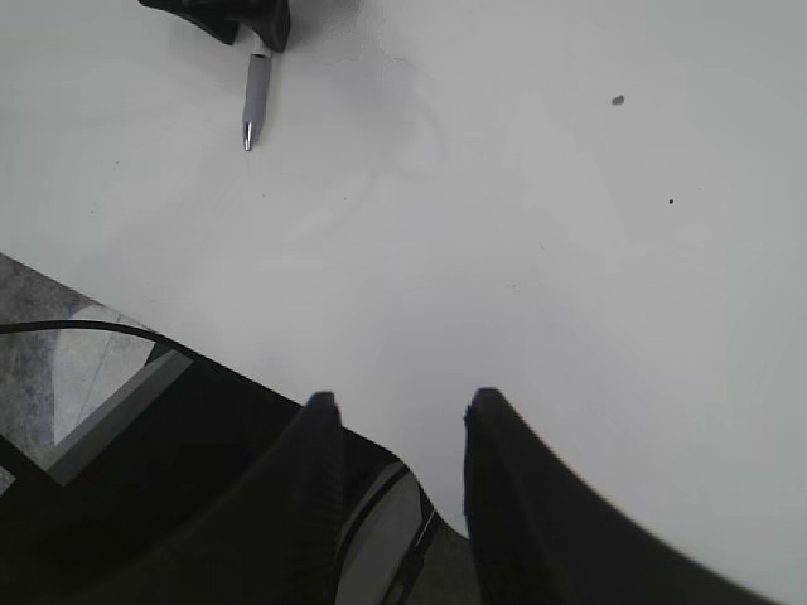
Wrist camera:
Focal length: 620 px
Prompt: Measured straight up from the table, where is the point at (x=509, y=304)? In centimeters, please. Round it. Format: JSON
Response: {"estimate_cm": 0}

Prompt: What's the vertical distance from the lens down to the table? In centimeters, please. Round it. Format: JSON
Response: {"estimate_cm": 36}

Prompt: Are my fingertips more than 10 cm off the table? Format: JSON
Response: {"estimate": true}

